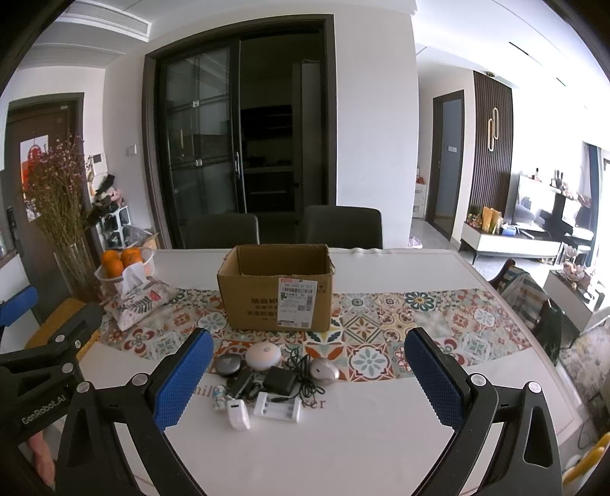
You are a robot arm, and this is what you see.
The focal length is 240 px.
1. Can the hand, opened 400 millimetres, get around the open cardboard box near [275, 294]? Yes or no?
Yes
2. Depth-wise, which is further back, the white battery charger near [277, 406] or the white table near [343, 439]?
The white battery charger
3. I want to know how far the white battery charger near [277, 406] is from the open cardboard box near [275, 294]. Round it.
22 centimetres
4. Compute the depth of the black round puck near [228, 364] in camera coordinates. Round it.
41 centimetres
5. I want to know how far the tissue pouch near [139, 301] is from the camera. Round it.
53 centimetres
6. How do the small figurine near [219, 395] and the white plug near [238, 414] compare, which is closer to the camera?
The white plug
